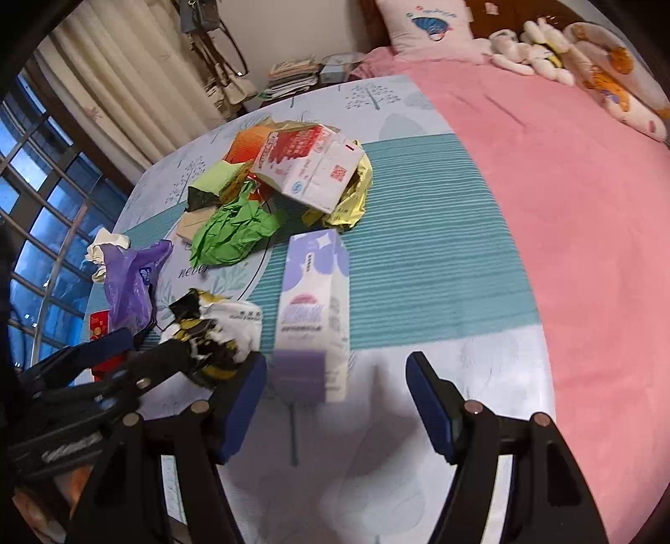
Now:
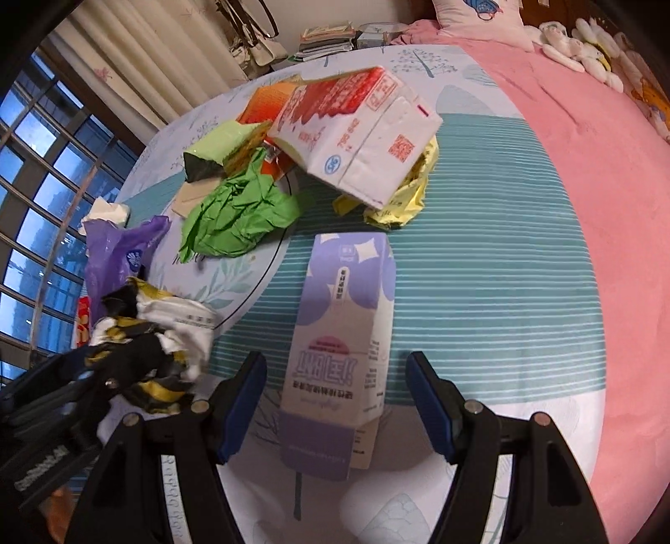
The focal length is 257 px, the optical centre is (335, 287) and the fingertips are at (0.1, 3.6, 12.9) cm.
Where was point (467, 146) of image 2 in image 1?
[402, 163]
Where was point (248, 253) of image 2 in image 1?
[242, 261]
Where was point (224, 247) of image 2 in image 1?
[224, 256]
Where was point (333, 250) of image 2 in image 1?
[303, 244]
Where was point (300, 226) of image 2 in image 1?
[280, 236]
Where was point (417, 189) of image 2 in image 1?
[358, 200]
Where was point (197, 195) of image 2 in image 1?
[198, 220]
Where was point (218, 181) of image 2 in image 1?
[214, 209]
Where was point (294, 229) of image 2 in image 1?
[276, 238]
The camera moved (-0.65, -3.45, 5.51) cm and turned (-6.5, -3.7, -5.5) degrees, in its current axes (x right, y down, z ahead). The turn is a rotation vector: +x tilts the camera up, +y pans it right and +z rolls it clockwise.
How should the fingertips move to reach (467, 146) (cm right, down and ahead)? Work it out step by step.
Same point in image 1: (402, 163)
Lens distortion: too large to triangulate
Depth by eye ≈ 15.6 cm
Right of the camera ≈ 10.1 cm
Down from the camera ≈ -10.8 cm
Offset = (right, down, depth) - fingertips = (10.1, -10.8, 15.6) - (0.1, 3.6, 12.9) = (10.0, -14.4, 2.7) cm
Would closing now pinch that exact spot? no
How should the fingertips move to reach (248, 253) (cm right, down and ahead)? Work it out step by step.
Same point in image 1: (242, 261)
Lens distortion: small
Without the rotation = (242, 261) rotated by (6.5, 3.7, 5.5) degrees = (263, 224)
Shift in y = 224 - 253 = -29 px
Pixels from centre = 224 - 287 = -63 px
Depth = (focal length · move down - pixels from centre · move ahead) / shift = (257 · (-3.45) - (-63) · 5.51) / (-29) = (-886.65 - (-347.13)) / (-29) = -539.52 / (-29) = 18.6 cm
Right of the camera ≈ -6.7 cm
Down from the camera ≈ -2.6 cm
Offset = (right, down, depth) - fingertips = (-6.7, -2.6, 18.6) - (0.1, 3.6, 12.9) = (-6.8, -6.2, 5.7) cm
Would closing now pinch that exact spot? no
